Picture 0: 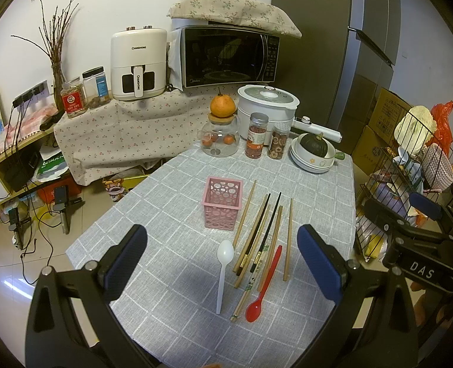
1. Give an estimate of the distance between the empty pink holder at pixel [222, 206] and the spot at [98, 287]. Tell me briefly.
About 29.3 cm apart.
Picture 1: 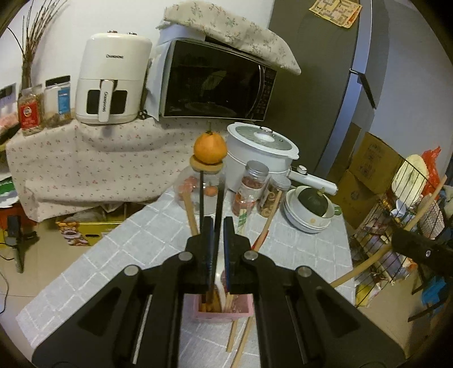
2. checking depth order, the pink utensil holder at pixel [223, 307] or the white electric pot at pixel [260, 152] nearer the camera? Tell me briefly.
The pink utensil holder, it seems.
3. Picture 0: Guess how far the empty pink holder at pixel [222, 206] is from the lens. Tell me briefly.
Approximately 34.4 cm.
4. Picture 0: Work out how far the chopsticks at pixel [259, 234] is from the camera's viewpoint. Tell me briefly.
Estimated at 40.5 cm.
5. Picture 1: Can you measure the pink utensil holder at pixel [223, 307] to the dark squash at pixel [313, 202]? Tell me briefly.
Approximately 35.5 cm.
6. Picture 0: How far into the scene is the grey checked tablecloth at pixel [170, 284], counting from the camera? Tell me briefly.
31.0 cm or so.
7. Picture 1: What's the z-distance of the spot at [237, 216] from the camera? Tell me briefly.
Depth: 46.1 cm.
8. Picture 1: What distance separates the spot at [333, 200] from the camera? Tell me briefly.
I'd estimate 106.0 cm.
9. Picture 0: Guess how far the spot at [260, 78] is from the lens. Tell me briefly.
72.2 cm, roughly.
